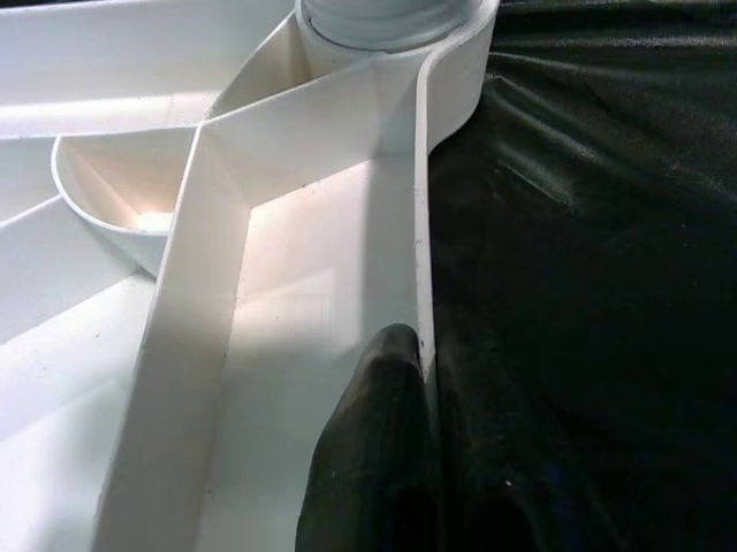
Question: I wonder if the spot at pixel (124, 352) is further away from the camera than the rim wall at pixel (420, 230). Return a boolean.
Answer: True

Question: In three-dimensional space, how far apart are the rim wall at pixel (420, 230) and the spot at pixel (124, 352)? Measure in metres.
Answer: About 0.096m

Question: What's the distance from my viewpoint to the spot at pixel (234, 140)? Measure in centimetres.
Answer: About 13.7cm

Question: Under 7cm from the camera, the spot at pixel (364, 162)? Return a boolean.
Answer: False

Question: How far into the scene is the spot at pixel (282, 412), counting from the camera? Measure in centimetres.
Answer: About 11.4cm

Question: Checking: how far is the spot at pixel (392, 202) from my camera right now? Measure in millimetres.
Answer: About 140mm

